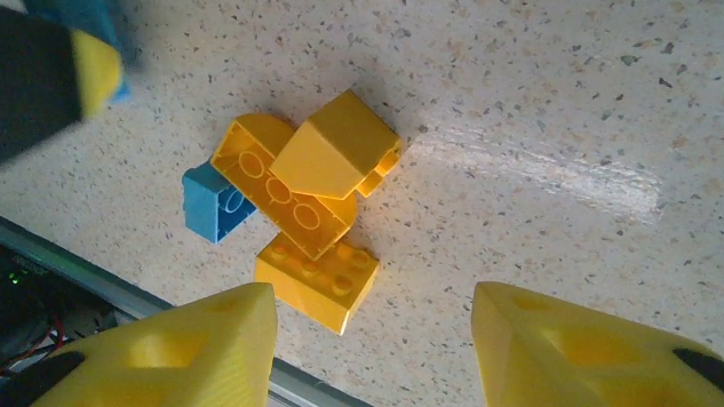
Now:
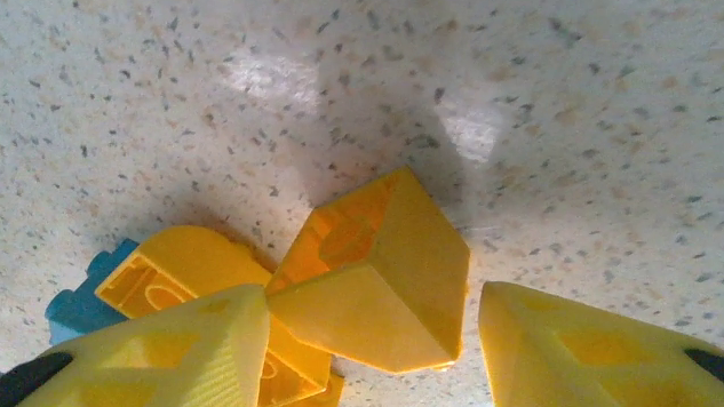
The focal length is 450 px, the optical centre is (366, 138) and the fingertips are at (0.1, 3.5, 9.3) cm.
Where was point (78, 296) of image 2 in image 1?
[199, 167]
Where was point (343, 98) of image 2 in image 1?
[352, 11]
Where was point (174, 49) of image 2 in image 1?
out of view
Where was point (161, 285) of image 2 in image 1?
[249, 150]
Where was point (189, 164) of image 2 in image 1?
[269, 76]
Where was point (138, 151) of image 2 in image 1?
[240, 72]
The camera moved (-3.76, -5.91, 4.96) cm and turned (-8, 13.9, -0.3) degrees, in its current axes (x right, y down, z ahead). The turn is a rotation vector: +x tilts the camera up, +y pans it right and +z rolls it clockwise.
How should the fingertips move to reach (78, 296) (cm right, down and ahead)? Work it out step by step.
Match in image 1: (199, 167)
Lens distortion: small
Corrected for the turn = (199, 167) rotated by (8, -13.9, 0.3) degrees = (59, 102)
Shift in y = 102 - 296 = -194 px
Pixels from centre = 102 - 138 = -36 px
Depth = (focal length * move down - pixels from centre * move ahead) / shift = (450 * (-5.91) - (-36) * 4.96) / (-194) = (-2659.5 - (-178.56)) / (-194) = -2480.94 / (-194) = 12.8 cm
Right of the camera: about -8.3 cm
Down from the camera: about 4.6 cm
Offset = (right, down, depth) - fingertips = (-8.3, 4.6, 12.8) - (0.1, 3.5, 9.3) = (-8.4, 1.1, 3.5) cm
If I closed now, would that point be between the fingertips? no
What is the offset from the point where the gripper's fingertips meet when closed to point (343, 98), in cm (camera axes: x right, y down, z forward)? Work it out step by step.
Match in image 1: (352, 11)
Lens distortion: small
Corrected for the turn = (352, 11) rotated by (8, -13.9, 0.3) degrees = (237, -67)
Shift in y = -67 - 98 = -165 px
Pixels from centre = -67 - 138 = -205 px
Depth = (focal length * move down - pixels from centre * move ahead) / shift = (450 * (-5.91) - (-205) * 4.96) / (-165) = (-2659.5 - (-1016.8)) / (-165) = -1642.7 / (-165) = 10.0 cm
Right of the camera = (x - centre x) * depth / focal length = (343 - 366) * 10.0 / 450 = -0.5 cm
Down from the camera = (y - centre y) * depth / focal length = (98 - 138) * 10.0 / 450 = -0.9 cm
Offset = (right, down, depth) - fingertips = (-0.5, -0.9, 10.0) - (0.1, 3.5, 9.3) = (-0.6, -4.4, 0.7) cm
If I closed now, would that point be between the fingertips? no
